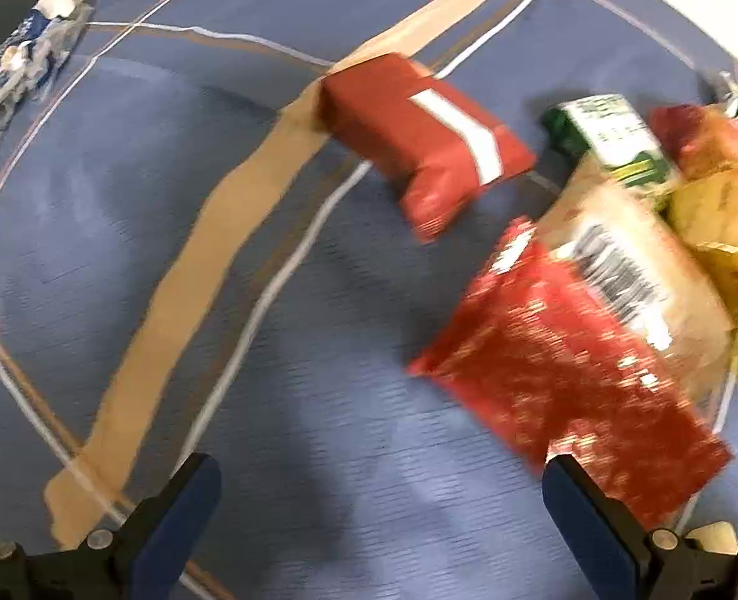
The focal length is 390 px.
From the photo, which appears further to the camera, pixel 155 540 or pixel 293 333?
pixel 293 333

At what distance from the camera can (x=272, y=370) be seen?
12.6cm

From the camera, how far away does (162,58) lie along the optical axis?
0.575ft

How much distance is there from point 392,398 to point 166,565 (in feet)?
0.280

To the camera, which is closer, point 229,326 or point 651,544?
point 651,544

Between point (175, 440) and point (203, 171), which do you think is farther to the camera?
point (203, 171)

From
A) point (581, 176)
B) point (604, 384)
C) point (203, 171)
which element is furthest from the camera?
point (203, 171)

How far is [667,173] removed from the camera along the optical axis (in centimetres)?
12.2

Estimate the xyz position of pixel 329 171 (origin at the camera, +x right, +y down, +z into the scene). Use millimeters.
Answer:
(-15, -51, 146)

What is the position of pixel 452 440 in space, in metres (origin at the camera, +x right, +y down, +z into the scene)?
(0.028, 0.046, 0.119)

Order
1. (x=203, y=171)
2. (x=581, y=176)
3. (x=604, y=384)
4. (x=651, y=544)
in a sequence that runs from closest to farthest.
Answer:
(x=651, y=544) < (x=604, y=384) < (x=581, y=176) < (x=203, y=171)

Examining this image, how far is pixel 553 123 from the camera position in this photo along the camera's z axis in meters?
0.147

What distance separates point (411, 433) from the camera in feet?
0.395

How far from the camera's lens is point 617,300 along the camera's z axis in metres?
0.099

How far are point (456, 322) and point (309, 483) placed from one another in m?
0.070

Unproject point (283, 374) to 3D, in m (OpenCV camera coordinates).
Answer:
(-0.029, 0.024, 0.126)

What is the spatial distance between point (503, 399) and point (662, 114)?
0.614 ft

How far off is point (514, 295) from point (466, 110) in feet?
0.241

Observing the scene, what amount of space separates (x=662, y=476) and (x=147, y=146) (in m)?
0.254

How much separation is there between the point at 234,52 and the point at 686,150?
0.239 meters

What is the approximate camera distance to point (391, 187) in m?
0.144

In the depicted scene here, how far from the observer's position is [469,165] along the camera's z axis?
125 millimetres

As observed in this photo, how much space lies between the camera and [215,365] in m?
0.126
